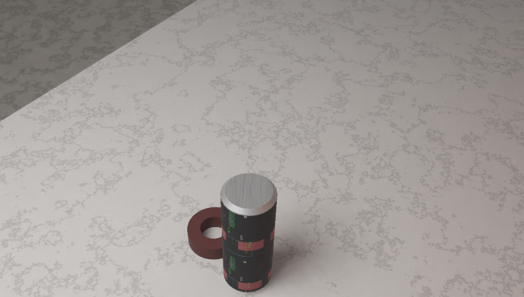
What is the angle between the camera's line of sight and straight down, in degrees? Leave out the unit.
48
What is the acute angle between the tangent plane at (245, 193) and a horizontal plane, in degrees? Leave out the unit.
0
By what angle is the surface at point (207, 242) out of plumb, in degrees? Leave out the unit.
90
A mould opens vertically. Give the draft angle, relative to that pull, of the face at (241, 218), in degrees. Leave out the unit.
0
